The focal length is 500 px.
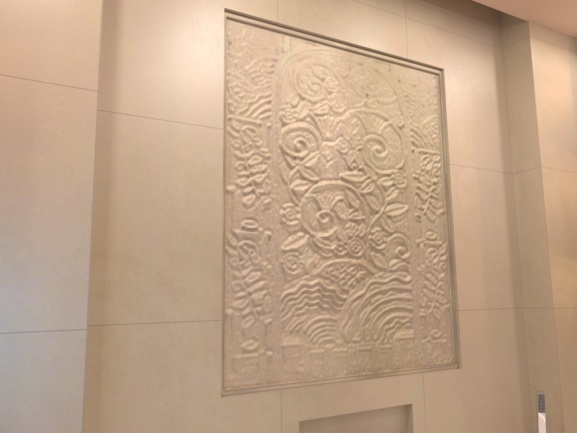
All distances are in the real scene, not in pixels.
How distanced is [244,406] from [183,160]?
0.82 meters

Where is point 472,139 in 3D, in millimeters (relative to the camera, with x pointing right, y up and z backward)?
(852, 356, -2315)

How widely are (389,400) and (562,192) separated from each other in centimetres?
130

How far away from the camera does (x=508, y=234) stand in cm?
235

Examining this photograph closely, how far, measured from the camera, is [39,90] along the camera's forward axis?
130 cm

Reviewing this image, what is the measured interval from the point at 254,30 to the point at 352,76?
451mm

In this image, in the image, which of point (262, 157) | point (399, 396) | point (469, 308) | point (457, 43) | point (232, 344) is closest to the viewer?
point (232, 344)

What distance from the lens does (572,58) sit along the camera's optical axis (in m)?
2.54

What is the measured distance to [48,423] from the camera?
3.97 ft

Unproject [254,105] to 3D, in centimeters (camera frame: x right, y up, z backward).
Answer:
(-12, 40, -181)

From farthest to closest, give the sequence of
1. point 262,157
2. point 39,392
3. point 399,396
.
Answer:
point 399,396 > point 262,157 > point 39,392

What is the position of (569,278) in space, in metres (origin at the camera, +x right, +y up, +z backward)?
(1.29, -0.28, -2.29)

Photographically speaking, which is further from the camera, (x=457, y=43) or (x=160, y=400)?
(x=457, y=43)

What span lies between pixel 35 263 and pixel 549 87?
2.34 meters

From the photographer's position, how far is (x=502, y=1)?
2241 mm

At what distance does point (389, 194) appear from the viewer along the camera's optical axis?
6.76 feet

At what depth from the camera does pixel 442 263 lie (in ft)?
7.06

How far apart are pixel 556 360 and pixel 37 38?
230 centimetres

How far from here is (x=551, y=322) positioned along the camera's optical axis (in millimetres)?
2203

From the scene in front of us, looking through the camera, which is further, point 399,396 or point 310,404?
point 399,396

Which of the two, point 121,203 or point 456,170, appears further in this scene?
point 456,170

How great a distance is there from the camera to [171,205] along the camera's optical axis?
1582 millimetres

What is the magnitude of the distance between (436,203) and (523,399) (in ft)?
3.20
